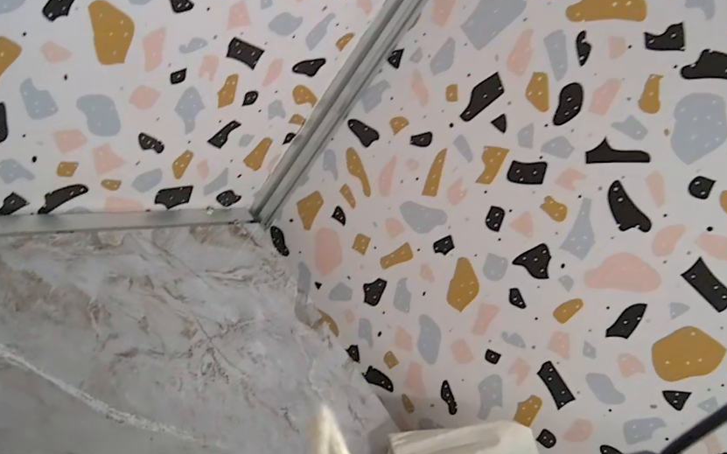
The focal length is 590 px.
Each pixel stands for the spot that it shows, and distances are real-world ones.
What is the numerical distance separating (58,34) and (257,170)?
1.135 feet

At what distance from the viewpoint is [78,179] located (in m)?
0.608

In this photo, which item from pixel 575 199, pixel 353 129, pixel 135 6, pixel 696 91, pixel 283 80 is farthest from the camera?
pixel 353 129

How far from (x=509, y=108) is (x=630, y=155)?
0.138m

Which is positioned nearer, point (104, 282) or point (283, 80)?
point (104, 282)

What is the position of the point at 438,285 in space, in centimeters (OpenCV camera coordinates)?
(9.4, 7.5, 75.6)

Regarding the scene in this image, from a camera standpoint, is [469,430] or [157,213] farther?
[157,213]

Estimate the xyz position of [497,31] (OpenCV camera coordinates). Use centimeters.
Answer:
(14.5, -19.5, 71.5)

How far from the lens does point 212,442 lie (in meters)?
0.524

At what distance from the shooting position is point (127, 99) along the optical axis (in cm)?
58.4

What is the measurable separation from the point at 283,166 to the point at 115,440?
0.462 metres

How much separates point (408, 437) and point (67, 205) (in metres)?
0.441

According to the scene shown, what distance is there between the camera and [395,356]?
2.589 ft

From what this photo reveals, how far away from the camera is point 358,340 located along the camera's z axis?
816 mm

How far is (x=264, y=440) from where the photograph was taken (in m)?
0.567

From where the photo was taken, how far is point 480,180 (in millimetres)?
728

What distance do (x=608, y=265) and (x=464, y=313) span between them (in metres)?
0.172

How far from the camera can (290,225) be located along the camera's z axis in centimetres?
86.8

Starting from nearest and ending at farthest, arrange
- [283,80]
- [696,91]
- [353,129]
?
[696,91] → [283,80] → [353,129]

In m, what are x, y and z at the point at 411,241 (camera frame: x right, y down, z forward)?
(0.060, 0.023, 0.772)

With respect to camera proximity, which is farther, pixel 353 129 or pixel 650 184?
pixel 353 129

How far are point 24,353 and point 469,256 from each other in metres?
0.497

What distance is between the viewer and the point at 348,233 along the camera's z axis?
81.8 cm
